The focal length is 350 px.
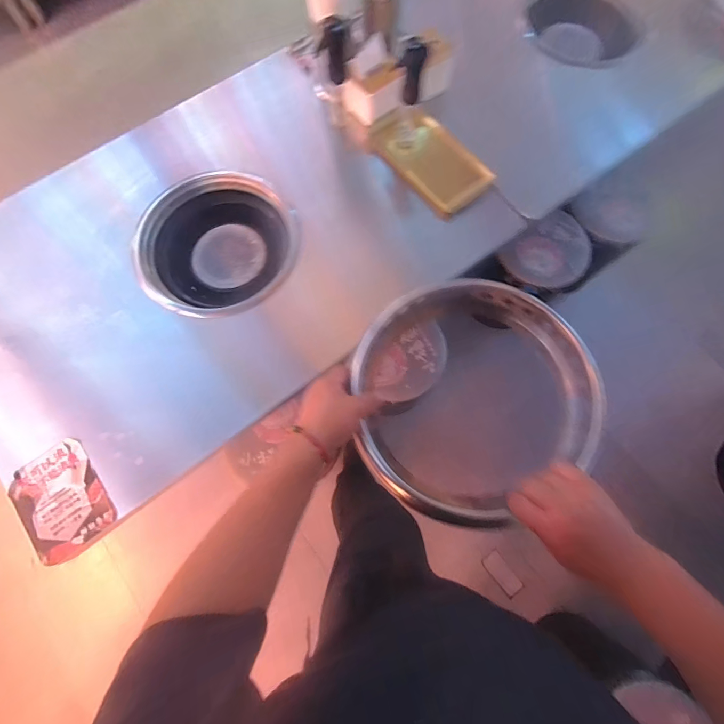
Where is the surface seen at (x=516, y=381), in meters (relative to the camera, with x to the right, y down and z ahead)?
(0.528, 0.066, 1.190)

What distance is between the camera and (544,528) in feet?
1.229

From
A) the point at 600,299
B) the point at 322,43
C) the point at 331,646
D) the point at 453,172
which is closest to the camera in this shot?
the point at 331,646

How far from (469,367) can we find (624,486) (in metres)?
1.022

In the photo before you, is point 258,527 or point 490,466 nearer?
point 258,527

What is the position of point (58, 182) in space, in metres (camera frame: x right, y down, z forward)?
(-0.799, -0.472, 0.920)

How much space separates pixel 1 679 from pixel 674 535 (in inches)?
97.22

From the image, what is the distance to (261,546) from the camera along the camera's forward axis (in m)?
0.373

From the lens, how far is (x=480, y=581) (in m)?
1.277

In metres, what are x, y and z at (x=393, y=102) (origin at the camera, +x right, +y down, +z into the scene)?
(0.068, -0.570, 0.766)

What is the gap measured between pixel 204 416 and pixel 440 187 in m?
2.205

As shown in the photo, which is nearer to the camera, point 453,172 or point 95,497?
point 95,497

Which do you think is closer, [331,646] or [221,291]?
[331,646]

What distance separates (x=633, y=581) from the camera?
34.7 cm

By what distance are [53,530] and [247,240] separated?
0.713 m

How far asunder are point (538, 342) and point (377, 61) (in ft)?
2.426

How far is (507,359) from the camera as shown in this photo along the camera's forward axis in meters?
1.189

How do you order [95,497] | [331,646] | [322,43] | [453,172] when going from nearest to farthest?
1. [331,646]
2. [95,497]
3. [322,43]
4. [453,172]

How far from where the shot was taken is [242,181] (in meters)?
0.817

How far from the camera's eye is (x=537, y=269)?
1.188 m

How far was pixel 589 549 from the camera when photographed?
14.13 inches

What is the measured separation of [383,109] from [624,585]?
0.930 metres

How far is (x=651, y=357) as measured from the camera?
1937 millimetres
